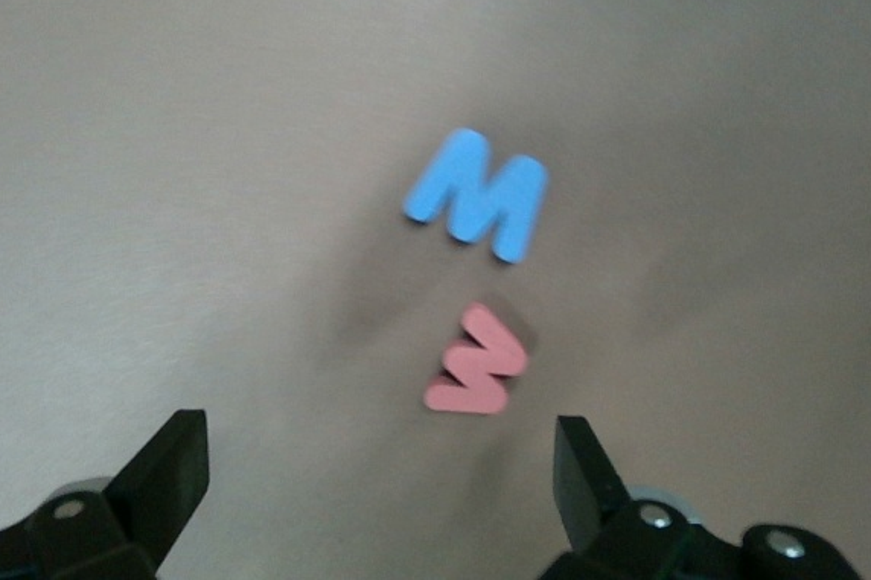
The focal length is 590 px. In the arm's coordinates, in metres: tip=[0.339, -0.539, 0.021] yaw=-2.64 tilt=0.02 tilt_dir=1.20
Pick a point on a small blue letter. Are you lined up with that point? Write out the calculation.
Small blue letter: at (507, 203)
Spot straight below the gripper: (388, 404)
Error right in the picture ≈ 0.038 m
Error up in the picture ≈ 0.065 m
Picture right, in the arm's axes = (cos(yaw), sin(yaw)) = (cos(-2.64), sin(-2.64)) = (-0.877, -0.481)
Picture up, in the arm's axes = (-sin(yaw), cos(yaw)) = (0.481, -0.877)
Move = error right × picture right + error up × picture up = 0.038 × (-0.877, -0.481) + 0.065 × (0.481, -0.877) = (-0.002, -0.075) m
Goal = tip + move = (0.339, -0.539) + (-0.002, -0.075) = (0.337, -0.614) m
Distance to move = √((-0.002)² + (-0.075)²) = 0.075 m
Lined up (within 0.02 m)? 0.075 ≥ 0.02, so no
